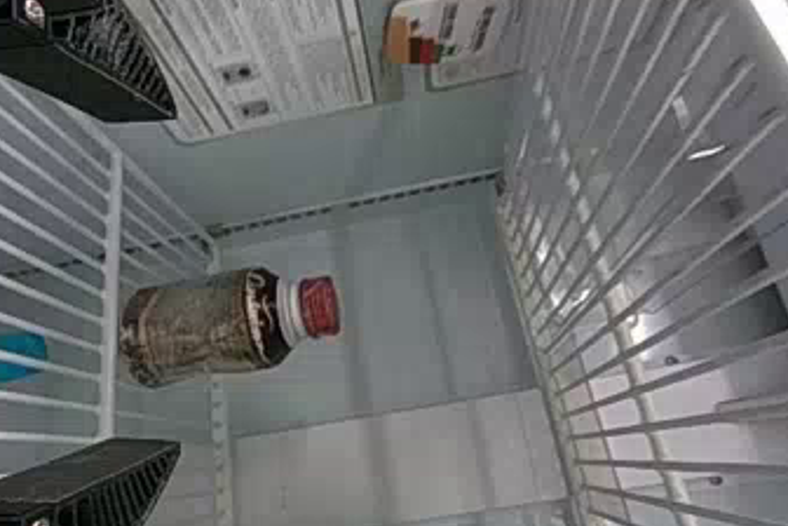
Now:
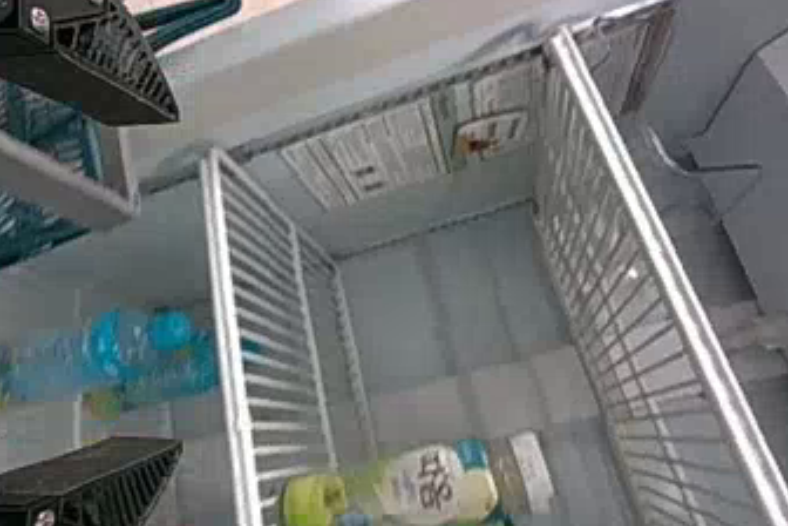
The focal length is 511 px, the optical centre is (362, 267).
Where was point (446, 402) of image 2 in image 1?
[346, 458]
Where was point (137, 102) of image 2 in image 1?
on the gripper
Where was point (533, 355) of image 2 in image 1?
[478, 397]
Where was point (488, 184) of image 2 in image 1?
[437, 137]
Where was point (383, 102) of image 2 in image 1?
out of view
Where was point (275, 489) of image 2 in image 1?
out of view
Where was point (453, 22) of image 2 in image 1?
out of view
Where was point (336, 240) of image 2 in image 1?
[208, 203]
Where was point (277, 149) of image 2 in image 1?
out of view
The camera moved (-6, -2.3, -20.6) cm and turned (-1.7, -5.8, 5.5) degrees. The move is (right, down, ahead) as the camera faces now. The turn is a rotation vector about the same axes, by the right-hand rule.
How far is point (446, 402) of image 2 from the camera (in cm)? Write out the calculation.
Same point in image 1: (346, 458)
Lens distortion: small
With the camera's turn undone = (346, 458) rotated by (1.7, 5.8, -5.5) degrees = (415, 440)
Parallax in y = 440 − 402 = 38 px
Pixels from centre = 440 − 267 = 173 px
Depth = (focal length × move down − pixels from centre × move ahead) ÷ parallax = (511 × (-2.3) − 173 × (-20.6)) ÷ 38 = (-1175.3 − (-3563.8)) ÷ 38 = 2388.5 ÷ 38 = 62.9 cm
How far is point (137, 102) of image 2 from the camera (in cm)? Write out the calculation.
Same point in image 1: it moves with the camera, so can't triangulate
Depth ≈ 14.5 cm
